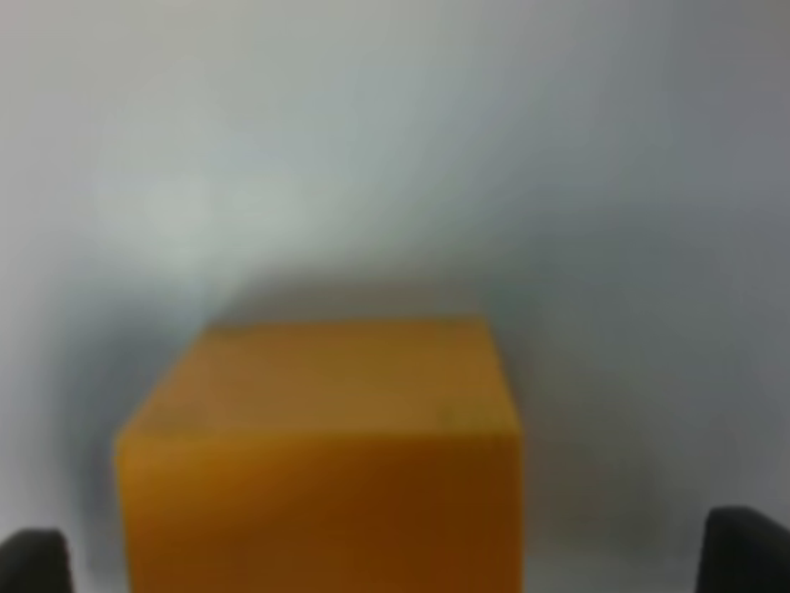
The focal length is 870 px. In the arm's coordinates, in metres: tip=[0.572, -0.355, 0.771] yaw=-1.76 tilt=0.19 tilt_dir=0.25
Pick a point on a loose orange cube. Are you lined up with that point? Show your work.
Loose orange cube: pixel (317, 501)
Where the gripper would land: (366, 559)
Gap right in the picture ≈ -0.004 m
Gap up in the picture ≈ 0.023 m
Picture right, in the arm's axes = (cos(yaw), sin(yaw)) = (cos(-1.76), sin(-1.76)) = (-0.188, -0.982)
Picture up, in the arm's axes = (-sin(yaw), cos(yaw)) = (0.982, -0.188)
Move = gap right × picture right + gap up × picture up = -0.004 × (-0.188, -0.982) + 0.023 × (0.982, -0.188) = (0.023, 0.000) m
Target = tip + move = (0.572, -0.355) + (0.023, 0.000) = (0.595, -0.355) m
Distance to move = √(0.023² + 0.000²) = 0.023 m
Lined up (within 0.02 m)? 0.023 ≥ 0.02, so no
